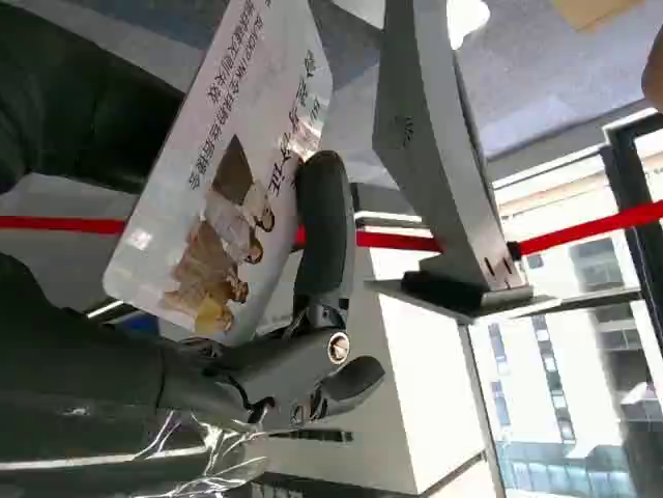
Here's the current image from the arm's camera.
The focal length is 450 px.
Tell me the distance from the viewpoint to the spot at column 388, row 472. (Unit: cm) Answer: 267.5 centimetres
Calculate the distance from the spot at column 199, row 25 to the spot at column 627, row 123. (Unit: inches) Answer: 103.7 inches
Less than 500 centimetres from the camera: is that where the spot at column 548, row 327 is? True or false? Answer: True
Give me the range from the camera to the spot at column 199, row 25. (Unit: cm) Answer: 140.4 centimetres
